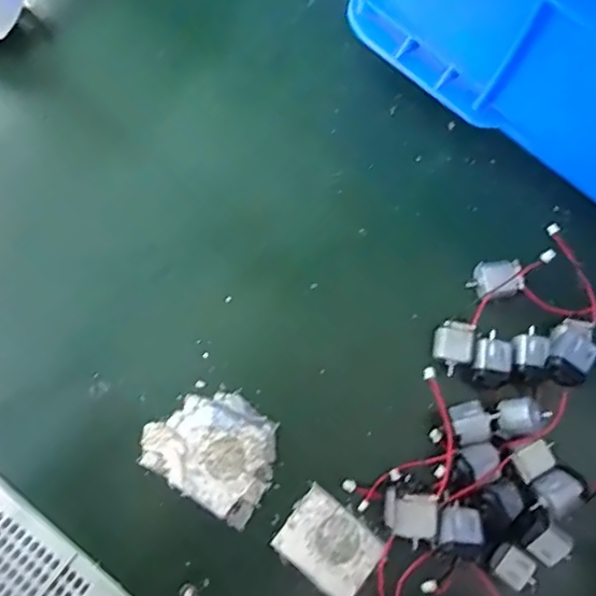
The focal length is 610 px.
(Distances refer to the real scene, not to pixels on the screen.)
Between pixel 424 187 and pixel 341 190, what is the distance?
0.047m

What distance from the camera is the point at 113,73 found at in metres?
0.360

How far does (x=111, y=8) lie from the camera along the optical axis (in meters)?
0.366

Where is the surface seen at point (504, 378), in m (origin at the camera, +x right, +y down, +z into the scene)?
(0.102, 0.040, 0.305)

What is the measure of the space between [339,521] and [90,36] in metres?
0.314

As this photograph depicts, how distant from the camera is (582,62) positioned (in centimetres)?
27.3

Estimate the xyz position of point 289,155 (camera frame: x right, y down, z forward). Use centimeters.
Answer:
(-0.5, -8.2, 34.7)

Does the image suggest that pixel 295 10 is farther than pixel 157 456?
Yes

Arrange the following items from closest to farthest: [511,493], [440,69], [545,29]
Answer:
[545,29] < [511,493] < [440,69]

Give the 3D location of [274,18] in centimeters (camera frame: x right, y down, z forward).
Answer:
(-1.4, -16.8, 36.2)

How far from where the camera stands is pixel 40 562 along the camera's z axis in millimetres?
292

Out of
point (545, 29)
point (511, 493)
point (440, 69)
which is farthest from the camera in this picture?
point (440, 69)

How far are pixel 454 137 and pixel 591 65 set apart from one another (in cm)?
8.7

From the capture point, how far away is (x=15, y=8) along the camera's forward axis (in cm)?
33.0

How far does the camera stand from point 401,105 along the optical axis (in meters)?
0.350

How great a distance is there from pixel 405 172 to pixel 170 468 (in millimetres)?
204

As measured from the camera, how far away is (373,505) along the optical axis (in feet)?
0.994

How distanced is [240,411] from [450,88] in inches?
8.07

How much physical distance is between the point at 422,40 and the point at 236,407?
21.8cm

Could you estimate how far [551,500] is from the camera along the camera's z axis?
11.43 inches

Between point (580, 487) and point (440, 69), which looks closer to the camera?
point (580, 487)

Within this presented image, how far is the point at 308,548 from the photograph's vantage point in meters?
0.296

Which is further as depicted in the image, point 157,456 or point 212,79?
point 212,79
